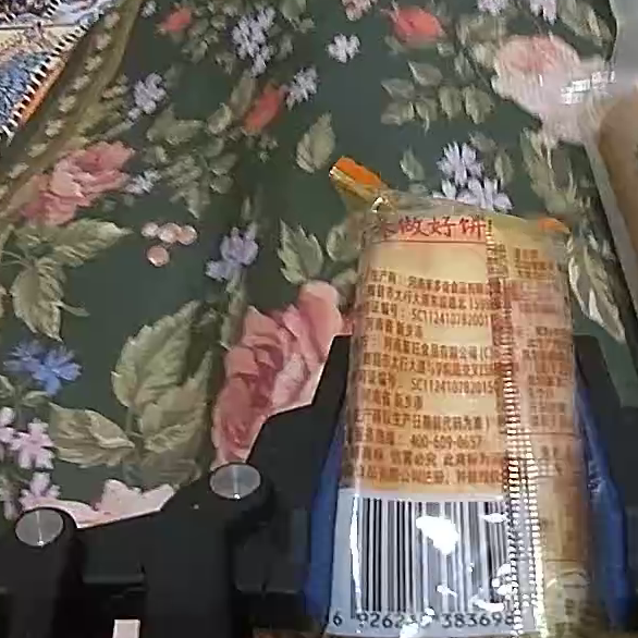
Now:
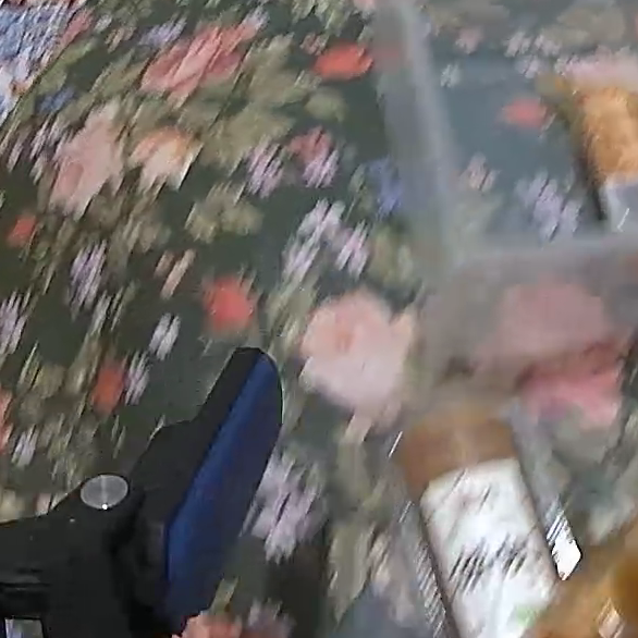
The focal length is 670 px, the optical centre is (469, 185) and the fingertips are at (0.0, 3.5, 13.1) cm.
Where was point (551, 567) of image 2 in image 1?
out of view
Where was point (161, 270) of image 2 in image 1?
[344, 2]
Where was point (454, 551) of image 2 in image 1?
out of view
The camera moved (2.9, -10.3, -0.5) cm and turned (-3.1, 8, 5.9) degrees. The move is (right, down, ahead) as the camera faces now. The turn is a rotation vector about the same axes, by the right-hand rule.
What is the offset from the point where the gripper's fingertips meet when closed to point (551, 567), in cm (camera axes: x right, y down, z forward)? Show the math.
Match in image 1: out of view, so can't triangulate
Estimated depth: about 15.3 cm
Right of the camera: about 2.1 cm
Down from the camera: about 10.0 cm
From the fingertips = (right, down, depth) - fingertips = (2.1, 10.0, 15.3) - (0.0, 3.5, 13.1) = (2.1, 6.5, 2.2) cm
Would closing now pinch that exact spot? no
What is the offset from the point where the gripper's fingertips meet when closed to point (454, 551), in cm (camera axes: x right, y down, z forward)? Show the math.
Match in image 1: out of view, so can't triangulate
Estimated depth: about 15.4 cm
Right of the camera: about -0.4 cm
Down from the camera: about 9.4 cm
From the fingertips = (right, down, depth) - fingertips = (-0.4, 9.4, 15.4) - (0.0, 3.5, 13.1) = (-0.4, 5.9, 2.3) cm
Would closing now pinch that exact spot? no
